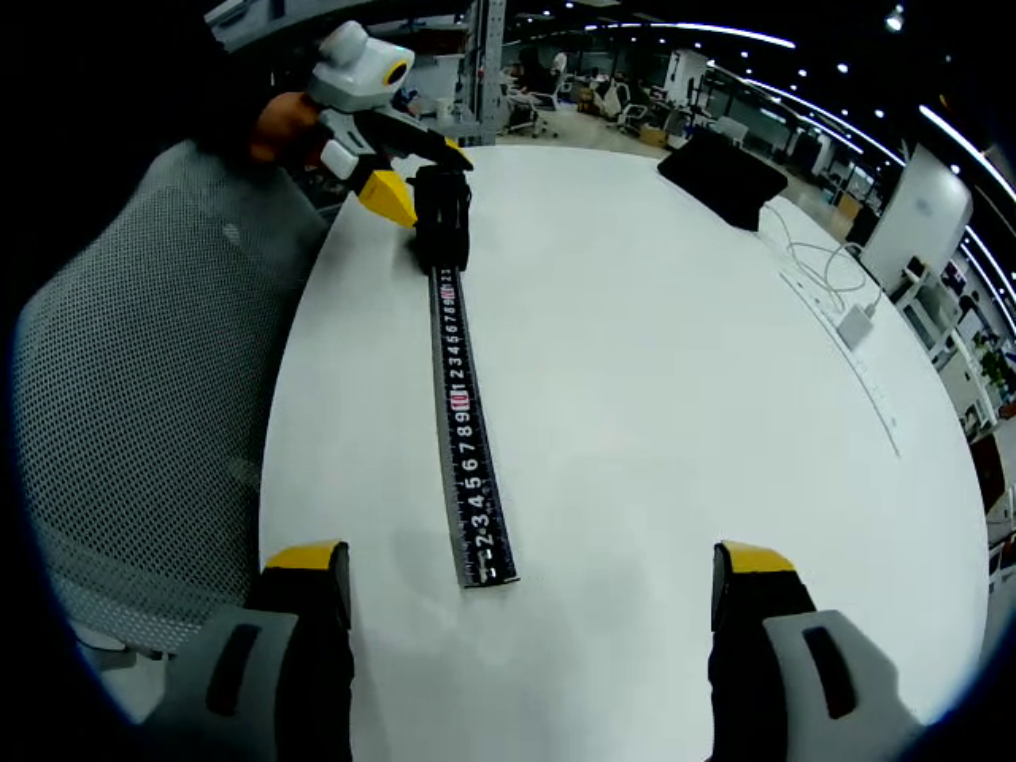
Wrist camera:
Operator: Is the width of the tape measure above 5 centimetres? Yes or no?
Robot: No
Operator: Camera distance of the tape measure? A rough figure will do.
Robot: Roughly 14 centimetres.
